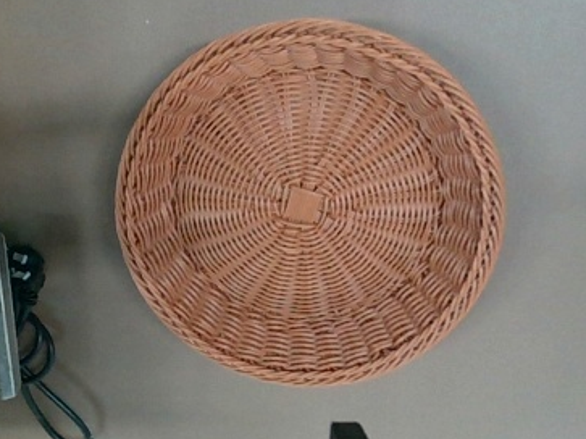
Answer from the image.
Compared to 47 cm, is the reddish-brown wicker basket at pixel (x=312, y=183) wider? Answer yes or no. no
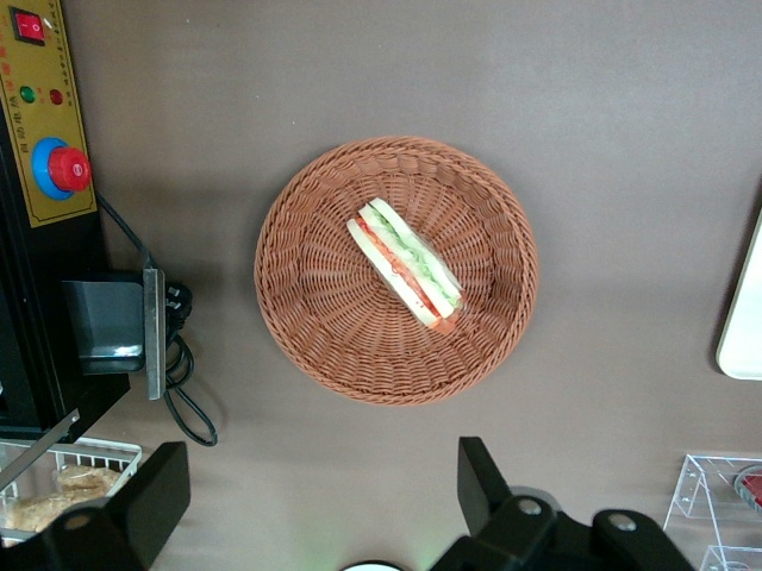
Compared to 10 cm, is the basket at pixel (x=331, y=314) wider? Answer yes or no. yes
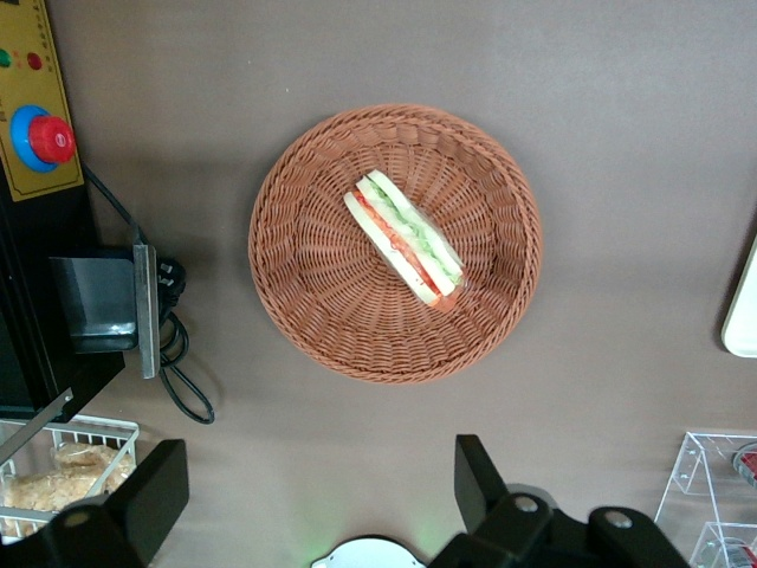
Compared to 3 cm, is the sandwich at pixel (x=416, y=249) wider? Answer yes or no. yes
